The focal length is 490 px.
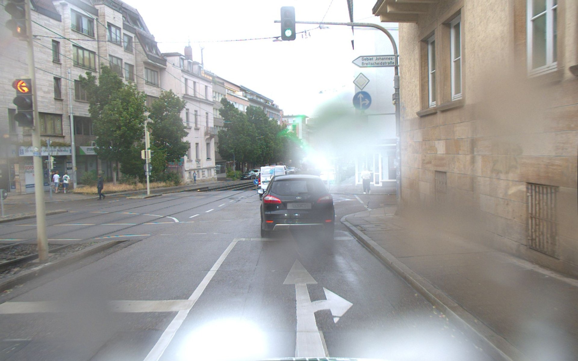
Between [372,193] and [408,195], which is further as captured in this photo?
[372,193]

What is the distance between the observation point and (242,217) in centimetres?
1755

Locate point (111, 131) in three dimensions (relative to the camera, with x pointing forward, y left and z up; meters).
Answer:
(42.24, 15.80, 3.87)

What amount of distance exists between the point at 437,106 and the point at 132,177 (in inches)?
1707

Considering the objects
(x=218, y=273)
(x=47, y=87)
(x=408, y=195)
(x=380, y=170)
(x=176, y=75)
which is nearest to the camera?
(x=218, y=273)

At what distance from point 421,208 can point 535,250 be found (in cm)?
598

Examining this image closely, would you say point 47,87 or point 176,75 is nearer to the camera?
point 47,87

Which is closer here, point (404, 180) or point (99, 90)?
point (404, 180)

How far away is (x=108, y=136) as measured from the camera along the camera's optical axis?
42785 millimetres

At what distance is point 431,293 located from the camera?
5.94 meters

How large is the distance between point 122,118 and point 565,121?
42983 millimetres

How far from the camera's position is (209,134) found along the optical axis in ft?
230

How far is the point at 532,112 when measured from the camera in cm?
714

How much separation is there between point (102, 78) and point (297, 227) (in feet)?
126

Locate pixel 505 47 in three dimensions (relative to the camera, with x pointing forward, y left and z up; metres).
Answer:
(7.93, -3.46, 2.02)

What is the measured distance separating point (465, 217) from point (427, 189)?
8.70 feet

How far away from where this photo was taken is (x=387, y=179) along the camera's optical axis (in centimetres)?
3166

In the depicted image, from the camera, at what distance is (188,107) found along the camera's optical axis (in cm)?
6444

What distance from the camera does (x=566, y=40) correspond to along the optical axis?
6.22m

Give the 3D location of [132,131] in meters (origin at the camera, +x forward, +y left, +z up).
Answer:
(43.52, 14.42, 3.90)

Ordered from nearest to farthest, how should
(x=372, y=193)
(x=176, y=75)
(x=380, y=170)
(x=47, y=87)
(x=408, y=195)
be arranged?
(x=408, y=195) < (x=372, y=193) < (x=380, y=170) < (x=47, y=87) < (x=176, y=75)

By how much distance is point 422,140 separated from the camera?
12886mm

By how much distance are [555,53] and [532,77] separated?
760 millimetres
